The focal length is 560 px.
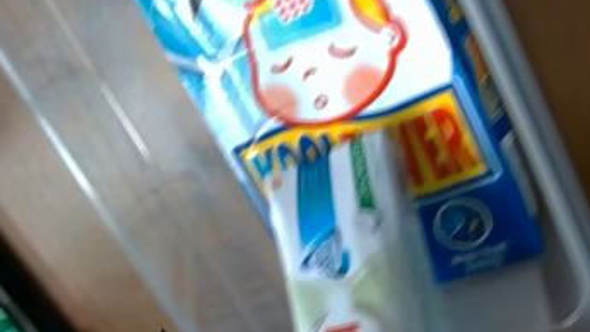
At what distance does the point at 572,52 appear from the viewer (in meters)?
0.217

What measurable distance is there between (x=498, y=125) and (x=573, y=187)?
54mm

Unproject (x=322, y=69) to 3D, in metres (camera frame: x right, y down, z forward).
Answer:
(0.010, -0.036, 0.211)

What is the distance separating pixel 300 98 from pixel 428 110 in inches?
1.89

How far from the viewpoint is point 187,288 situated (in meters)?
0.317

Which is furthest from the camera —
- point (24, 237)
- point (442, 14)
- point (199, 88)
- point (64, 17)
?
point (24, 237)

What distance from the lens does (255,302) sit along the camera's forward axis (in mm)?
307

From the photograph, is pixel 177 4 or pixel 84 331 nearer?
pixel 177 4

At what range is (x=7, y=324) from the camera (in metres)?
0.337

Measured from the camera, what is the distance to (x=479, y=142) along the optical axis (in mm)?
208

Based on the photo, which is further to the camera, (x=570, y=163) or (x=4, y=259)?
(x=4, y=259)

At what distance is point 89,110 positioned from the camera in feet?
0.932

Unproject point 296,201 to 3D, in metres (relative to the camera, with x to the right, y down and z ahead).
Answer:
(0.000, 0.013, 0.199)

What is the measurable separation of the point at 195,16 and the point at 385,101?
8.0 cm

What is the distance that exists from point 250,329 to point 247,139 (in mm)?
137

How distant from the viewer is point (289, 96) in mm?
218

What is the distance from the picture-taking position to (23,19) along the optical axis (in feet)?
0.892

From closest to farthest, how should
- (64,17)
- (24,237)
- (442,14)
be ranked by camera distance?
(442,14) < (64,17) < (24,237)

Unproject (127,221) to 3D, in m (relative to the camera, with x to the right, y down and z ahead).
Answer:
(-0.095, 0.032, 0.308)

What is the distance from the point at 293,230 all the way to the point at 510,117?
9.8 cm

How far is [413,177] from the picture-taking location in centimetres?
21.9

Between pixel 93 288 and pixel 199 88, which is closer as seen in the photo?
pixel 199 88

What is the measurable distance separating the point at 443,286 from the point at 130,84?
0.174 meters
